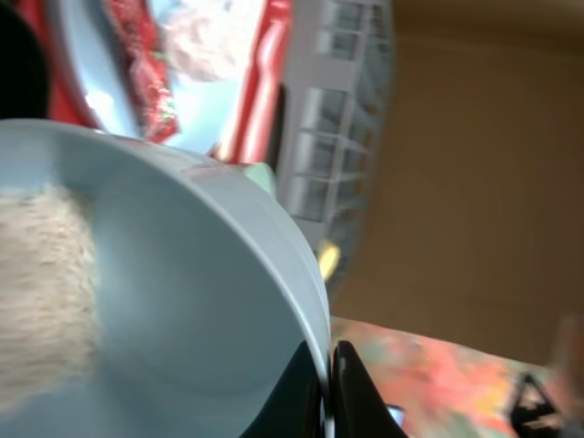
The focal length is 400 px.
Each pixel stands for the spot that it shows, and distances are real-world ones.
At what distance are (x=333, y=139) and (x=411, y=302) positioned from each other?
2.350 feet

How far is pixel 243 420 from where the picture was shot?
0.144 metres

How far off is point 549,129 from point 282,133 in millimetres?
781

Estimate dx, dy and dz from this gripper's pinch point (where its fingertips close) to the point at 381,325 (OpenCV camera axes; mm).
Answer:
(239, 259, 973)

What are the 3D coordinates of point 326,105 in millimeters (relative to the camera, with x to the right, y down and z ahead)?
(41, -132, 457)

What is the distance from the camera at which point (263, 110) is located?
43.4 cm

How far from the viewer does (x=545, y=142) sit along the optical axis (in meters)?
0.910

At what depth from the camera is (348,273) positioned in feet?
3.516

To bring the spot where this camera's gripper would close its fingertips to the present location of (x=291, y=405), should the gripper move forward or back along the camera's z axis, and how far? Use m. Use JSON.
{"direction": "back", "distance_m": 0.032}

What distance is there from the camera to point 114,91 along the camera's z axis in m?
0.233

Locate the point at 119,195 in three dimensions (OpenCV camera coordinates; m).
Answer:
(-0.056, -0.008, 0.135)

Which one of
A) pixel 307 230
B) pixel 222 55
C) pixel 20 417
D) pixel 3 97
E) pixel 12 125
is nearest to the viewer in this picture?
pixel 12 125

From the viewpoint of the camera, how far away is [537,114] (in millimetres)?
907

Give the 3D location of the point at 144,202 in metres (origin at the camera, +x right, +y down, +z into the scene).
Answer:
(-0.048, -0.005, 0.135)

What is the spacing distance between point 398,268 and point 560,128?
0.528 meters

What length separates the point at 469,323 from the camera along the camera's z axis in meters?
1.007

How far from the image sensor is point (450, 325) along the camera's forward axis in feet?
3.344

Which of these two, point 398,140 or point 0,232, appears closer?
point 0,232

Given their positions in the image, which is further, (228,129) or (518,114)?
(518,114)

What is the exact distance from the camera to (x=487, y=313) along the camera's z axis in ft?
3.256

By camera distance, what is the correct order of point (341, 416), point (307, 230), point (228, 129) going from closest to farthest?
point (341, 416)
point (228, 129)
point (307, 230)

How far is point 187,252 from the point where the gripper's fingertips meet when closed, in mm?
67

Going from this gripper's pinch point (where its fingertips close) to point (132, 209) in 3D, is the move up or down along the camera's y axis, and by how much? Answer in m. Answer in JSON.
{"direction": "up", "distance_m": 0.037}

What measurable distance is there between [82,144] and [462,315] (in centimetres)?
106.6

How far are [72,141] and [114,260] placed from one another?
0.048 metres

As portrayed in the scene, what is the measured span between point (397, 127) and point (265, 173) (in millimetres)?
704

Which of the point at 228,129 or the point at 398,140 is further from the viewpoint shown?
the point at 398,140
